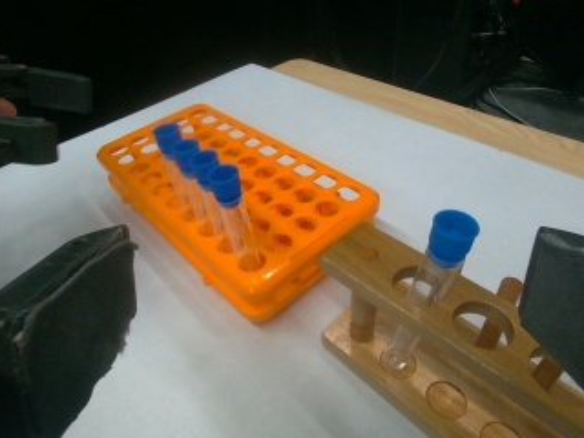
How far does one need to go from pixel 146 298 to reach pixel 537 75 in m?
2.127

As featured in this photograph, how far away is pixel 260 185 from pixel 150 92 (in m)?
1.021

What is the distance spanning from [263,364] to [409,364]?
0.087m

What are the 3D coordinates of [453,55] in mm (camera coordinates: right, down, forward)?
(591, -599, 1456)

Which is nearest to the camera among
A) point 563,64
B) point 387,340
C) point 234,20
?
point 387,340

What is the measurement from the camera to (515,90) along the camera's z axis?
70.35 inches

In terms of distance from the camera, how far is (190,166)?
8.39 inches

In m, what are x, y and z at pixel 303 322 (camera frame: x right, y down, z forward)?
(0.008, 0.069, 0.267)

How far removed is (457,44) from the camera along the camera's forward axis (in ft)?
4.685

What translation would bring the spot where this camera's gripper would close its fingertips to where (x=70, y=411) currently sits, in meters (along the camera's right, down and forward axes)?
(-0.045, 0.026, -0.046)

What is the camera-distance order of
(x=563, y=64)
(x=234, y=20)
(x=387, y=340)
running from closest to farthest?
(x=387, y=340)
(x=234, y=20)
(x=563, y=64)

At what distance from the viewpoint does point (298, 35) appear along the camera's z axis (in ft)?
5.183

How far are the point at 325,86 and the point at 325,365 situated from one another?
1.451 ft

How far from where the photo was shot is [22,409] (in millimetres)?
57

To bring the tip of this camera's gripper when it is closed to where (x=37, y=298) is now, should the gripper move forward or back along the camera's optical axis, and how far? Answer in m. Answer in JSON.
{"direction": "back", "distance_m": 0.053}

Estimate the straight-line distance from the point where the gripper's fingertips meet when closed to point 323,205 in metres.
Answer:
0.173

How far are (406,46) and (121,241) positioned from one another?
1.591m

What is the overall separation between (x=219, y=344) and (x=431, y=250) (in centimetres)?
16.2

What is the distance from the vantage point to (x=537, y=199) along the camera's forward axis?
0.334 metres

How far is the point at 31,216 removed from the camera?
0.380 metres

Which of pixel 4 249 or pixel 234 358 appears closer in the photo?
pixel 234 358

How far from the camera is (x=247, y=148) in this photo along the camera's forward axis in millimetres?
346

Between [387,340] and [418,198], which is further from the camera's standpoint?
[418,198]

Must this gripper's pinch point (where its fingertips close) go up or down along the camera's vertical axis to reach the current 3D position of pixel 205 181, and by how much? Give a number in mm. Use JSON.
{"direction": "up", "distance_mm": 27}

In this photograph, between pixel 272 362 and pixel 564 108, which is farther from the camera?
pixel 564 108

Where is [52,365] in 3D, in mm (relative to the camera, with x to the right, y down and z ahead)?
(-38, 23, 61)

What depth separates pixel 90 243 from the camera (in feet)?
0.256
